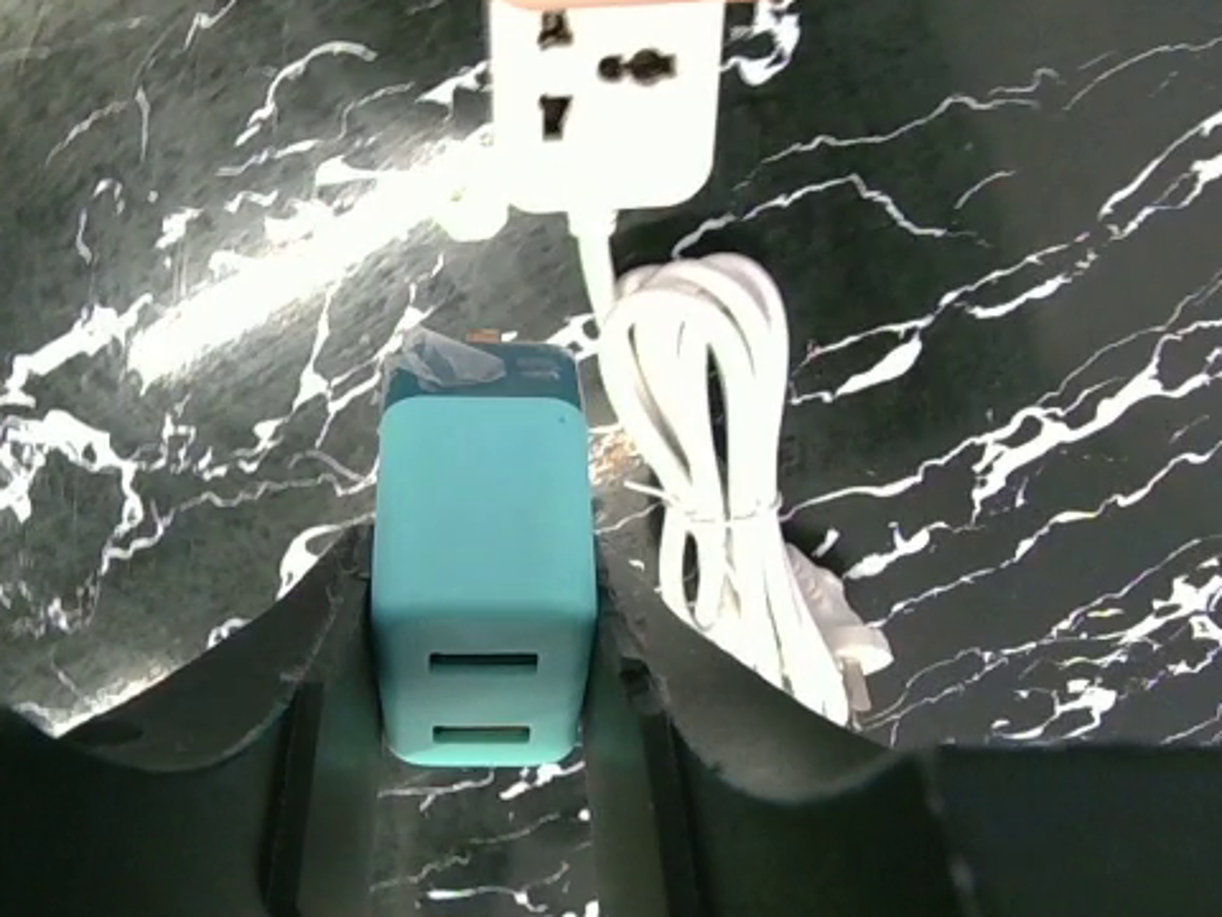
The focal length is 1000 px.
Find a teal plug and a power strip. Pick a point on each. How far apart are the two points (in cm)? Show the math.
Teal plug: pixel (479, 576), depth ≈ 11.5 cm
Power strip: pixel (612, 95), depth ≈ 21.4 cm
Gap across the image ≈ 9.4 cm
Depth gap = 21.4 - 11.5 = 9.9 cm
Total distance = √(gap across the image² + depth gap²) = √(9.4² + 9.9²) = 13.7 cm
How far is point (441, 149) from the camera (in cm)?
24.9
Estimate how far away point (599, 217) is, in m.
0.248
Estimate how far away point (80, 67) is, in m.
0.234
